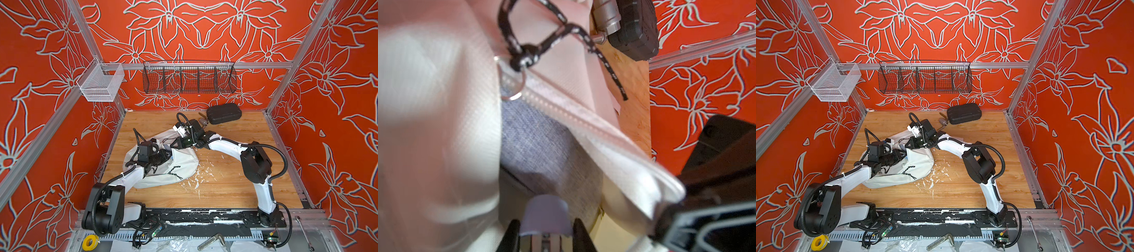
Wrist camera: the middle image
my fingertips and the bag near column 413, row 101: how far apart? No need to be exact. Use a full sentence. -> The straight-line distance between the gripper tips and the bag near column 413, row 101 is 8 cm.
